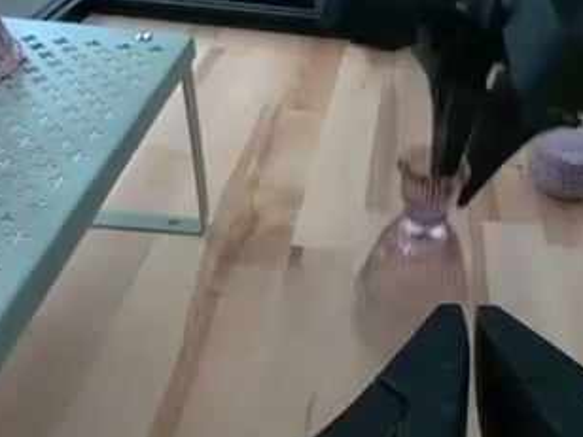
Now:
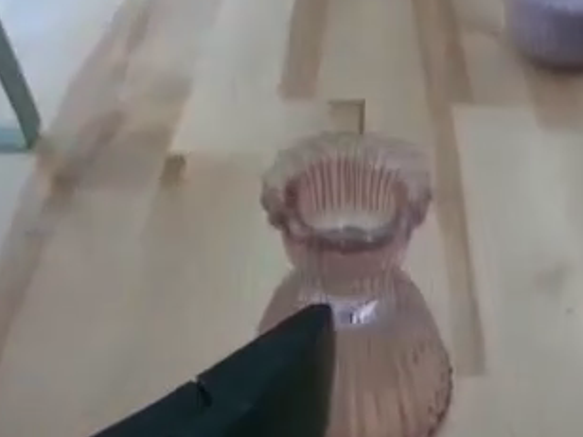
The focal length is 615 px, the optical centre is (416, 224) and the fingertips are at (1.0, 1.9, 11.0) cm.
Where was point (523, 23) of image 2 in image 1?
[539, 168]
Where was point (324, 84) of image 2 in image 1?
[394, 200]
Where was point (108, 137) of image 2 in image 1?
[251, 230]
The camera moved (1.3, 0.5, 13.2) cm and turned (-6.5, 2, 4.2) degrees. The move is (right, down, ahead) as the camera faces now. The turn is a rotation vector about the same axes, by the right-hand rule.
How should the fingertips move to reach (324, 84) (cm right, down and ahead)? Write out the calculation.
Same point in image 1: (394, 200)
Lens distortion: small
Corrected for the turn = (394, 200) rotated by (6.5, -2, -4.2) degrees = (368, 132)
Parallax in y = 132 - 84 = 48 px
Pixels from centre = 132 - 224 = -92 px
Depth = (focal length × move down - pixels from centre × move ahead) / parallax = (615 × 0.5 - (-92) × 13.2) / 48 = (307.5 - (-1214.4)) / 48 = 1521.9 / 48 = 31.7 cm
Right of the camera = (x - centre x) × depth / focal length = (324 - 416) × 31.7 / 615 = -4.7 cm
Down from the camera = (y - centre y) × depth / focal length = (84 - 224) × 31.7 / 615 = -7.2 cm
Offset = (right, down, depth) - fingertips = (-4.7, -7.2, 31.7) - (1.0, 1.9, 11.0) = (-5.7, -9.1, 20.7) cm
Would closing now pinch that exact spot? no
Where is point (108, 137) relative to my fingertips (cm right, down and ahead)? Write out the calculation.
Same point in image 1: (251, 230)
Lens distortion: small
Corrected for the turn = (251, 230) rotated by (6.5, -2, -4.2) degrees = (225, 173)
Parallax in x = 225 - 108 = 117 px
Pixels from centre = 225 - 416 = -191 px
Depth = (focal length × move right - pixels from centre × move ahead) / parallax = (615 × 1.3 - (-191) × 13.2) / 117 = (799.5 - (-2521.2)) / 117 = 3320.7 / 117 = 28.4 cm
Right of the camera = (x - centre x) × depth / focal length = (108 - 416) × 28.4 / 615 = -14.2 cm
Down from the camera = (y - centre y) × depth / focal length = (137 - 224) × 28.4 / 615 = -4.0 cm
Offset = (right, down, depth) - fingertips = (-14.2, -4.0, 28.4) - (1.0, 1.9, 11.0) = (-15.2, -5.9, 17.4) cm
Would closing now pinch that exact spot? no
